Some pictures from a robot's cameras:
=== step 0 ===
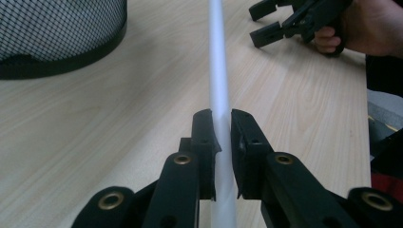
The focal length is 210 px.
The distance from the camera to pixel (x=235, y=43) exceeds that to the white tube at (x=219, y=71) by 15.9 cm.
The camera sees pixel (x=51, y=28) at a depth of 16.1 cm.
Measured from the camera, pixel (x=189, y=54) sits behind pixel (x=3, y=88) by 8.5 cm.
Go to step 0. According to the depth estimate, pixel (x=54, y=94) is 17.6 cm from the camera.
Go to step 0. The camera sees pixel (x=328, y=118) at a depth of 23.3 cm.
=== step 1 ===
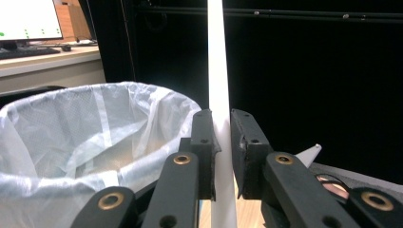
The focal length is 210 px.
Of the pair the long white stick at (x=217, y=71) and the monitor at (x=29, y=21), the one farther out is the monitor.
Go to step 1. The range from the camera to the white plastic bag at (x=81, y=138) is 34.1 cm.
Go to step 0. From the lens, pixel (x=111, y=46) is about 22.1 cm away.
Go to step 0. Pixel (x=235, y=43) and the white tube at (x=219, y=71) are 17.9 cm apart.
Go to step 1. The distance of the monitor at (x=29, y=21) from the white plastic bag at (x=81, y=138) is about 158.9 cm.
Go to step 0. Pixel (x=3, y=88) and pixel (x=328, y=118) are 31.5 cm apart.
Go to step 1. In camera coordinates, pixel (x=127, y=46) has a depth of 147.5 cm.
